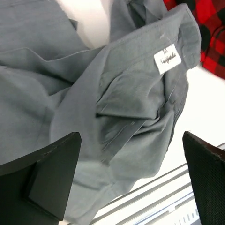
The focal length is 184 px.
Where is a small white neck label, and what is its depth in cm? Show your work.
Location: (167, 58)
Opposite edges: (161, 49), (172, 68)
Size in the image = sqrt((172 - 161)^2 + (68 - 49)^2) = 22 px
Real size ≈ 2.4 cm
Distance = focal length * real size / size in the image = 184 * 2.4 / 22 = 20.1 cm
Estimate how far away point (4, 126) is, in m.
0.259
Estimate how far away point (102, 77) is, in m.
0.188
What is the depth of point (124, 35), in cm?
31.0
